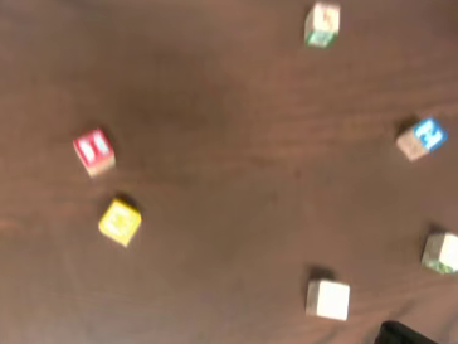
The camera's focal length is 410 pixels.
> Would taping a card over the right half of the image leave the red-topped cube located at (x=92, y=145) mostly uncovered?
[A] yes
[B] no
[A]
> Counting everything to the gripper's left as seen by the camera, is the yellow cube located at (x=120, y=222) one of the things counted?
[A] no
[B] yes
[B]
